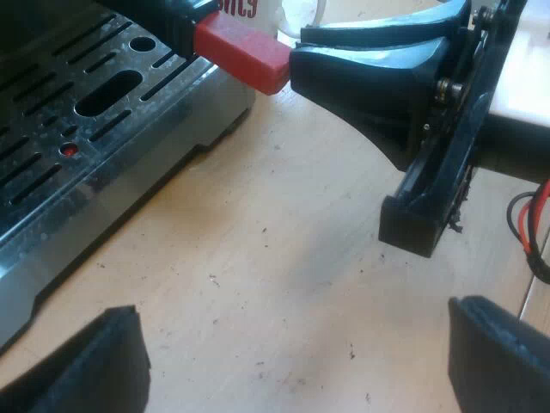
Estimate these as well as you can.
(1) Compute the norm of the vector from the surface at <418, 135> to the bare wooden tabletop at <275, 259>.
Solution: 16.3 cm
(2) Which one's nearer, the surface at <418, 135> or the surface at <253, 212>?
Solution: the surface at <418, 135>
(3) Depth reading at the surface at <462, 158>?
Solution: 18.4 cm
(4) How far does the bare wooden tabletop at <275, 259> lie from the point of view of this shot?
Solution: 35.3 cm
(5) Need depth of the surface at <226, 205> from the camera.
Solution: 37.8 cm
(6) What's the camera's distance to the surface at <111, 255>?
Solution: 34.0 cm
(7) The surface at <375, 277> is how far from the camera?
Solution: 35.4 cm
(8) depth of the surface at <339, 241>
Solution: 37.0 cm
